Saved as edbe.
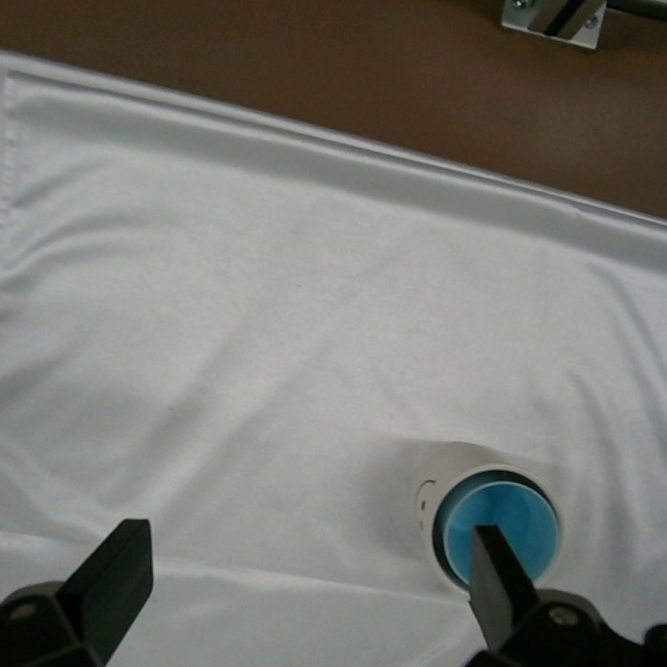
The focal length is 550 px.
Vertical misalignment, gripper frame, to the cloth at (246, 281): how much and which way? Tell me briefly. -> It's 8.7 centimeters up.
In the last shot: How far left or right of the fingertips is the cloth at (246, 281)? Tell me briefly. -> About 7.0 centimeters to the left.
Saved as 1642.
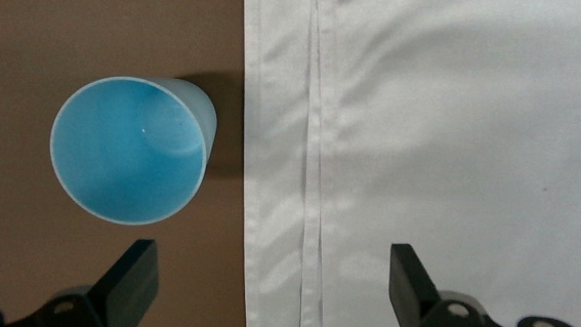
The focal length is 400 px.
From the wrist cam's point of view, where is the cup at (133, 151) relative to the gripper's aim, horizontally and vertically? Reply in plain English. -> Needs 10.0 centimeters to the left and 2.7 centimeters up to point at the cup at (133, 151).
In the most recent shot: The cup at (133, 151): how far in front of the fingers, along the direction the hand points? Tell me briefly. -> 10.1 centimeters or so.
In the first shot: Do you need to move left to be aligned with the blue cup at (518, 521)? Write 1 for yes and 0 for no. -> 0
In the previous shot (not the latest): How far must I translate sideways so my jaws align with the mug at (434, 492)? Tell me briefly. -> About 7.0 centimeters to the right, I think.
